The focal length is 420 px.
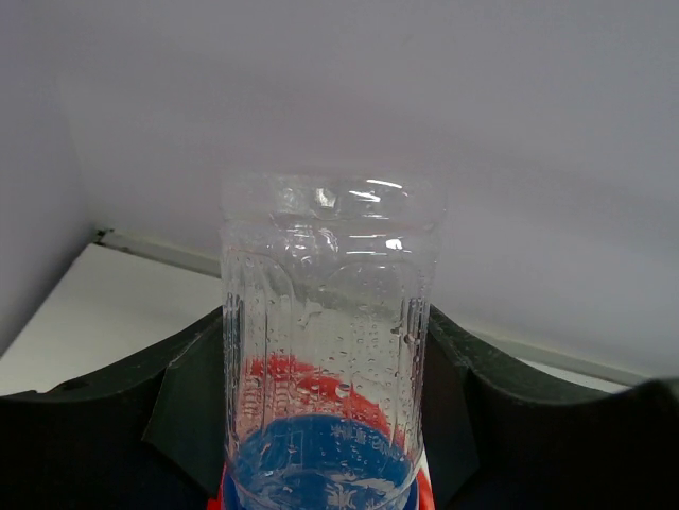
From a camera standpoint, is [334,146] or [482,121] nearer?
[482,121]

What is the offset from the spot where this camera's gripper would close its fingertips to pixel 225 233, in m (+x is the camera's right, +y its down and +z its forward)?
(-0.154, -0.054, 0.416)

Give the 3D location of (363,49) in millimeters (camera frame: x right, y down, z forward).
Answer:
(19, -190, 371)

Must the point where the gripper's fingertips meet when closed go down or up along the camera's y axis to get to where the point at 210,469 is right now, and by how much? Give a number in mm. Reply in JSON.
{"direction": "down", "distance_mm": 39}

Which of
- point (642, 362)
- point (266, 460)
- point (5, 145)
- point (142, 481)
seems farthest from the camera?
point (642, 362)

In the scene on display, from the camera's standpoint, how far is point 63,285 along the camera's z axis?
517mm

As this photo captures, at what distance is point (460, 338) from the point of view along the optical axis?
0.103 m

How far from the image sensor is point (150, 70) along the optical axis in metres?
0.414

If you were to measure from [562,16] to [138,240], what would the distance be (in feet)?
1.865

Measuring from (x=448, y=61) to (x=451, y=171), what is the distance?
11.7 cm

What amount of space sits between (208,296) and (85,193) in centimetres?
21.6

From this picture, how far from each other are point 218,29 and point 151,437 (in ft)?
1.295

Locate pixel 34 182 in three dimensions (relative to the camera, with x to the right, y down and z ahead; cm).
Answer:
(-34.1, -8.7, 45.5)

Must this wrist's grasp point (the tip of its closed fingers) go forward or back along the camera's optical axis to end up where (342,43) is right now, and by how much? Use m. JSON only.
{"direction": "forward", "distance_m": 0.221}

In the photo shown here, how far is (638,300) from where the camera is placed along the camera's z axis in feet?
1.793

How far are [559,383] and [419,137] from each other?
0.384 metres

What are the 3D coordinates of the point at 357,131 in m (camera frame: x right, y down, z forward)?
(0.015, -0.135, 0.431)

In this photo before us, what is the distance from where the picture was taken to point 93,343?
1.570 ft

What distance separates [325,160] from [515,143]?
0.653 ft

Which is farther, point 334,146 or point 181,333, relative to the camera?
point 334,146

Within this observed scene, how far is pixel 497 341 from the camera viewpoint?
0.636 metres

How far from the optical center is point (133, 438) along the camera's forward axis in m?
0.069

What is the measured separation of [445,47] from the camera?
36.0 centimetres

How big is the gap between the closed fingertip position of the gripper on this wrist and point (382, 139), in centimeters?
32.2

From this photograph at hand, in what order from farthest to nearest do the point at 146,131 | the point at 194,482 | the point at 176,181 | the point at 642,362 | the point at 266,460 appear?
the point at 642,362 → the point at 176,181 → the point at 146,131 → the point at 266,460 → the point at 194,482

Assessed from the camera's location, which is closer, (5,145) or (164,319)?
(5,145)

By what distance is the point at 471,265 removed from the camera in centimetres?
54.6
